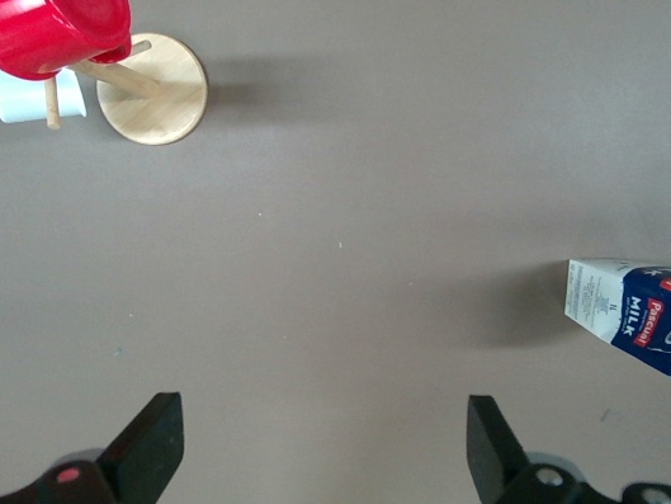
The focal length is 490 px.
### Find the depth of point (594, 165). Reply in plain English.
Approximately 57.0cm.

### Checking: how far is point (130, 180) from my camera right now? Reply in plain English.
Depth: 59.4cm.

### Tell me the distance from the camera to the milk at (657, 320). Reply in plain English.
About 42.9cm.

### Straight-line distance, the milk at (657, 320) to point (119, 221)? Reply in plain English.
My estimate is 58.5cm.

### In the actual world, point (52, 503) is how far from point (379, 206)? Reply in plain English.
About 51.1cm.

### how far away is point (424, 147) from point (594, 165)
Reply in plain English.
I get 20.5cm.

